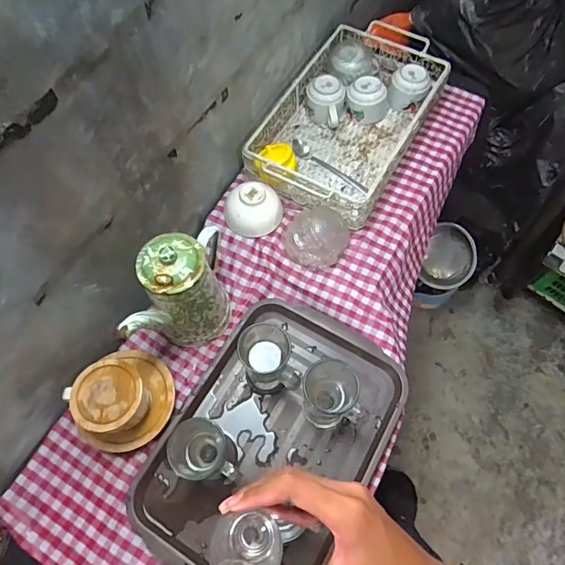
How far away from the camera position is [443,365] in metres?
1.501

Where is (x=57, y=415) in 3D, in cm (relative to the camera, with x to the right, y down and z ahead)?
(-36.4, 21.5, 70.9)

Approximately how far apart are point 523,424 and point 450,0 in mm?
1250

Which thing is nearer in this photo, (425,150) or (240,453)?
(240,453)

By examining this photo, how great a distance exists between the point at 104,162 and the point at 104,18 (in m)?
0.160

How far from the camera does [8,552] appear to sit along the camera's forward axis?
63.3 cm

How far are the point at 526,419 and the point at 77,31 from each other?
1.583 metres

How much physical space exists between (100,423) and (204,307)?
0.218 metres

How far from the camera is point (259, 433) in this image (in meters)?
0.709

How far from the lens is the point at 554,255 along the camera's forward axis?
48.45 inches

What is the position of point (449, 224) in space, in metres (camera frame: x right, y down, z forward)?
(0.518, -0.182, 1.362)

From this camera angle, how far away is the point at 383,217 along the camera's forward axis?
83.1cm

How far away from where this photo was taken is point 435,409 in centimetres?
140.3

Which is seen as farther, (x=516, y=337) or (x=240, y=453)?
(x=516, y=337)

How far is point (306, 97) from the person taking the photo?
0.922 meters

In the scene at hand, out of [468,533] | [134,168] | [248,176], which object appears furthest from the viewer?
[468,533]

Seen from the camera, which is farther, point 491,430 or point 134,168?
point 491,430

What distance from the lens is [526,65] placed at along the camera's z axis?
0.944 m

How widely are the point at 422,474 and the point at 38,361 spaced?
1185 millimetres

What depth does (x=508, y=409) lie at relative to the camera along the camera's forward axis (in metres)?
1.445

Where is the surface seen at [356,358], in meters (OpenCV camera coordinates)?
(0.127, 0.131, 0.755)

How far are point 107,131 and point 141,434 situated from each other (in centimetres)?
44.6

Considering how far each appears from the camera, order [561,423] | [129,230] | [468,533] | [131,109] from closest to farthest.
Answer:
[131,109] < [129,230] < [468,533] < [561,423]
